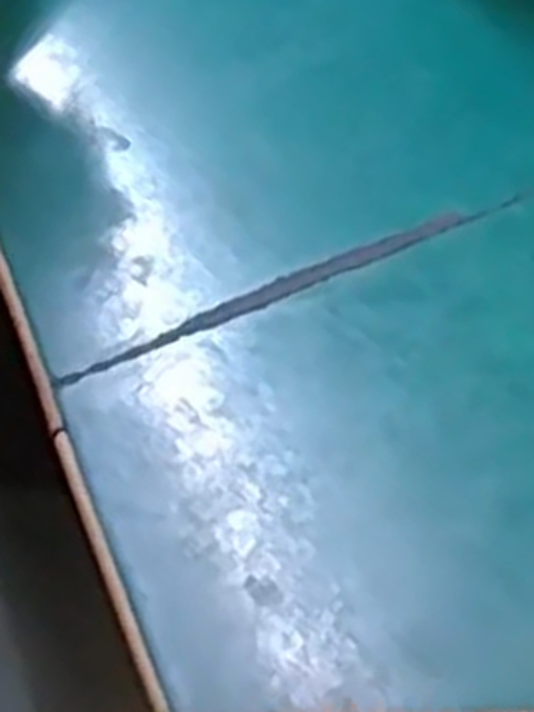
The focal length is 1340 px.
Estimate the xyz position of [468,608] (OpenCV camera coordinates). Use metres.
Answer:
(0.068, 0.084, 0.456)

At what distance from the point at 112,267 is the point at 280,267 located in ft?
0.215

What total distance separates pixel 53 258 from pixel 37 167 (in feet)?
0.152

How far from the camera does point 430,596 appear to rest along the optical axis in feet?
1.504

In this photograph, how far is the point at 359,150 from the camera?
544 mm

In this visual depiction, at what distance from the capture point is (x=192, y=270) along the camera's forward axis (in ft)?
1.725

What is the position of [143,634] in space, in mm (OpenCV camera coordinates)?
(-40, 90, 458)

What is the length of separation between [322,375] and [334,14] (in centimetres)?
17.3

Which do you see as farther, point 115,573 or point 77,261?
point 77,261

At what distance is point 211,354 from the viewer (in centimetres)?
50.7

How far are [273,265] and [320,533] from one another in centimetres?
11.2

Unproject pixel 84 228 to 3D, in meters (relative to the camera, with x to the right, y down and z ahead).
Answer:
(-0.072, -0.051, 0.538)

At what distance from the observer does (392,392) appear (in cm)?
49.5

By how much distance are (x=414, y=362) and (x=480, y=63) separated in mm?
145

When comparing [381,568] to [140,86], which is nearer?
[381,568]

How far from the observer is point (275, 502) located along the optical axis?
47.8cm

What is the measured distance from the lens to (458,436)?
483mm

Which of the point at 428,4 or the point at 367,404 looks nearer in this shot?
the point at 367,404

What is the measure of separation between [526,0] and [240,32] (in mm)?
128

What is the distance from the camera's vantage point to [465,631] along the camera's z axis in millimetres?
453

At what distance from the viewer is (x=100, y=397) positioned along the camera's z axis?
501 mm
